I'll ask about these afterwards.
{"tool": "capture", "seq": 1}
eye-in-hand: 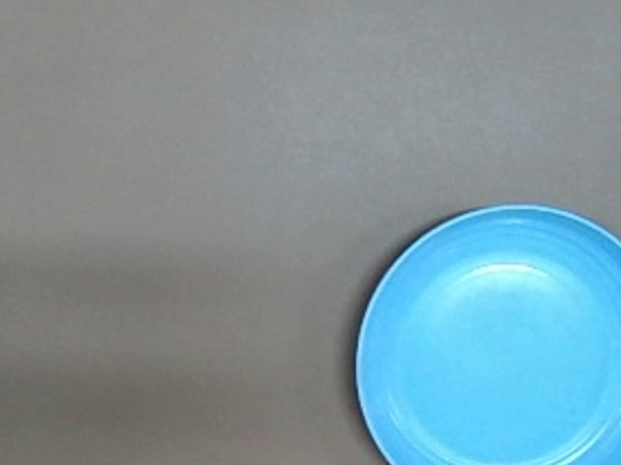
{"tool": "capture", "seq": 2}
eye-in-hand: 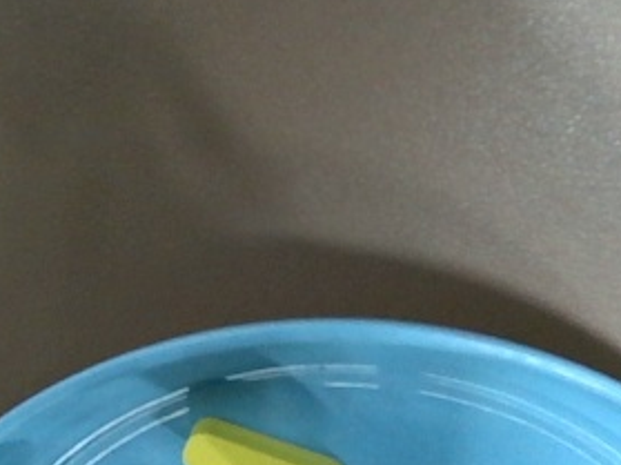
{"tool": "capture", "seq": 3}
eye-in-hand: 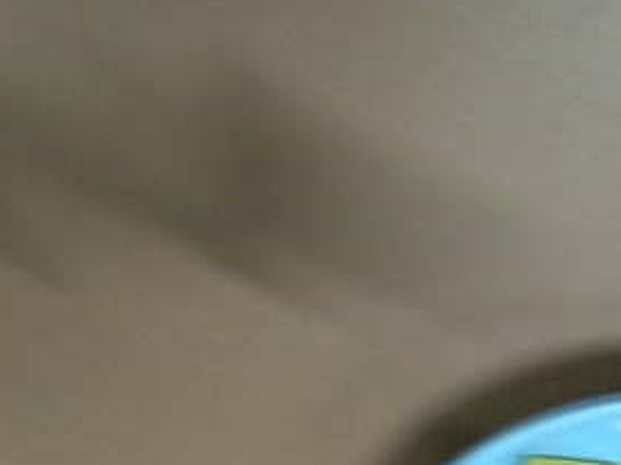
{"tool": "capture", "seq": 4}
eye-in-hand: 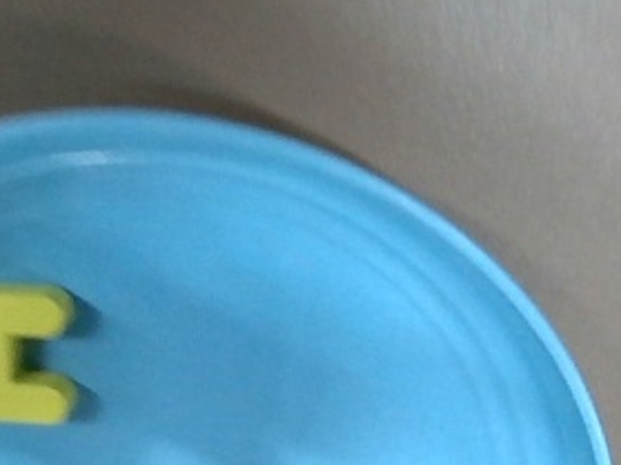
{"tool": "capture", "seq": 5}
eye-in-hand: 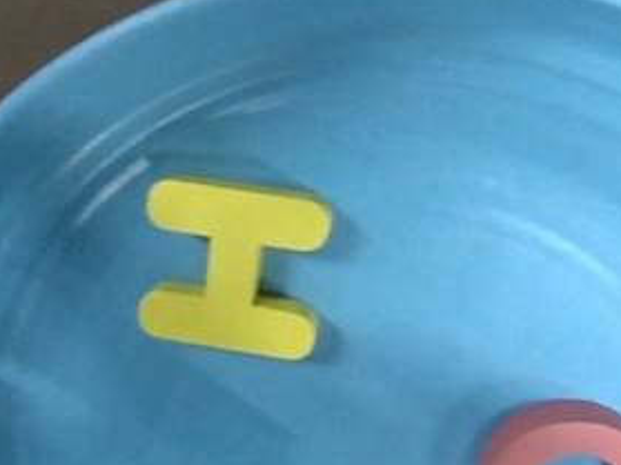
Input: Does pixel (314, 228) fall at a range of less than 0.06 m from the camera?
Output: no
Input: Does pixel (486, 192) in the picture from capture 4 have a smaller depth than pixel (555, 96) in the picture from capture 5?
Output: no
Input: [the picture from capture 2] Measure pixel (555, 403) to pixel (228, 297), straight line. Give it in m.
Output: about 0.062 m
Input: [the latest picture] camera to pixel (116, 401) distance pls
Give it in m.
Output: about 0.166 m
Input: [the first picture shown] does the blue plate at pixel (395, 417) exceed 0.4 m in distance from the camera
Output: yes
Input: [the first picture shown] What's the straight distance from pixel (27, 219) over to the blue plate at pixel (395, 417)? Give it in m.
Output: about 0.261 m
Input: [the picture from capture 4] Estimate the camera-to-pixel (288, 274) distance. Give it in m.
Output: about 0.180 m
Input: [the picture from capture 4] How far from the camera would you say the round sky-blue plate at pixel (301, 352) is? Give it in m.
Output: about 0.186 m
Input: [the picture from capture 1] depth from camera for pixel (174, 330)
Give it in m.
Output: about 0.541 m
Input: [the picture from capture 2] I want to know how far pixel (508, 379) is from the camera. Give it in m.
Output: about 0.149 m
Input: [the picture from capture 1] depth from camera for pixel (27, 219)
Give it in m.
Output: about 0.530 m
